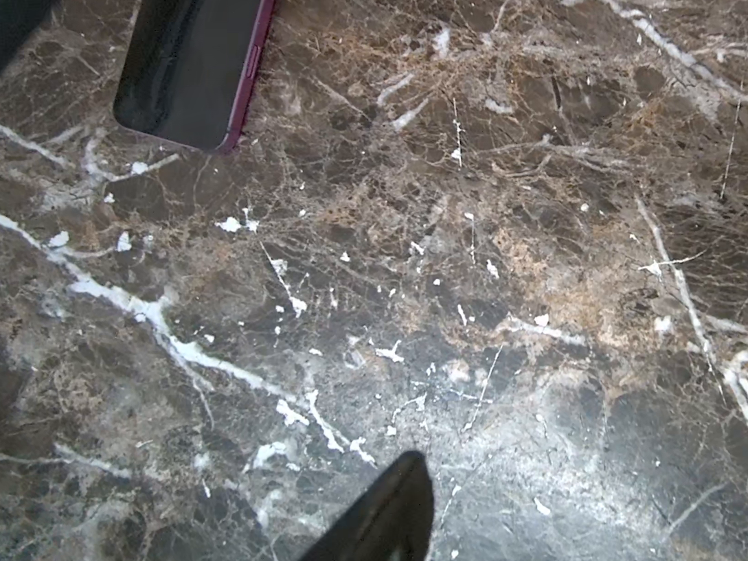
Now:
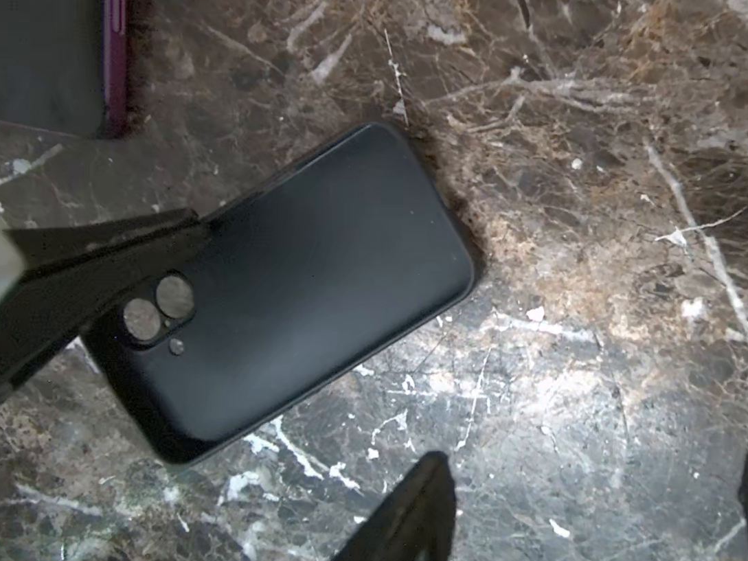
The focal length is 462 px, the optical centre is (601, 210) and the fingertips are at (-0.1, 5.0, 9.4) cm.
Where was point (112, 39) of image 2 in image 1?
[244, 80]
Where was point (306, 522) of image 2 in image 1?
[321, 492]
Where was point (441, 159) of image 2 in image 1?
[483, 194]
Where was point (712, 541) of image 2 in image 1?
[667, 523]
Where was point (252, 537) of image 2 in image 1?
[268, 504]
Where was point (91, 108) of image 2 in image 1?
[217, 127]
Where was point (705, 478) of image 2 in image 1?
[665, 467]
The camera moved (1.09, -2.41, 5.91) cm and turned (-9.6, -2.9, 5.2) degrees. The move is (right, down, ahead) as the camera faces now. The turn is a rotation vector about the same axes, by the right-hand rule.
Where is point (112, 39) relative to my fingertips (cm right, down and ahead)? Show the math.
Match in image 1: (244, 80)
Lens distortion: small
With the camera's turn undone = (244, 80) rotated by (9.6, 2.9, -5.2) degrees = (247, 32)
Parallax in x = 247 − 112 = 135 px
Pixels from centre = 247 − 601 = -354 px
Depth = (focal length × move right − pixels from centre × move ahead) ÷ parallax = (462 × 1.09 − (-354) × 5.91) ÷ 135 = (503.58 − (-2092.14)) ÷ 135 = 2595.72 ÷ 135 = 19.2 cm
Right of the camera ≈ -20.4 cm
Down from the camera ≈ -6.7 cm
Offset = (right, down, depth) − fingertips = (-20.4, -6.7, 19.2) − (-0.1, 5.0, 9.4) = (-20.3, -11.7, 9.8) cm
Between the fingers? no
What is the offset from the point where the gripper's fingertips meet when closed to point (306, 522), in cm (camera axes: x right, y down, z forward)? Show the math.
Match in image 1: (321, 492)
Lens distortion: small
With the camera's turn undone = (321, 492) rotated by (9.6, 2.9, -5.2) degrees = (394, 409)
Parallax in y = 409 − 522 = -113 px
Pixels from centre = 409 − 210 = 199 px
Depth = (focal length × move down − pixels from centre × move ahead) ÷ parallax = (462 × (-2.41) − 199 × 5.91) ÷ (-113) = (-1113.42 − 1176.09) ÷ (-113) = -2289.51 ÷ (-113) = 20.3 cm
Right of the camera ≈ -13.0 cm
Down from the camera ≈ 12.9 cm
Offset = (right, down, depth) − fingertips = (-13.0, 12.9, 20.3) − (-0.1, 5.0, 9.4) = (-12.9, 7.9, 10.9) cm
Between the fingers? no
